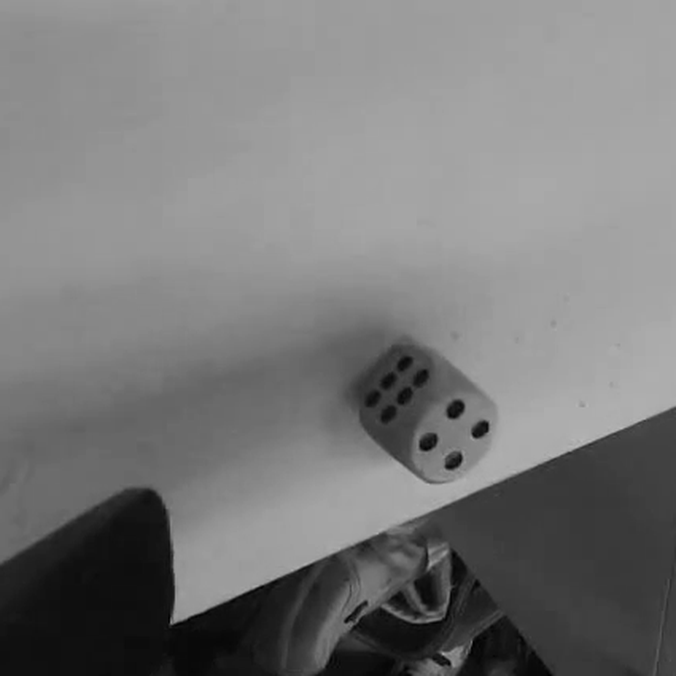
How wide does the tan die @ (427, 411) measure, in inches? 1.1 inches
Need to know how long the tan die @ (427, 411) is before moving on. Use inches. 1.6 inches
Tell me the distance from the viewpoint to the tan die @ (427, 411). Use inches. 8.0 inches
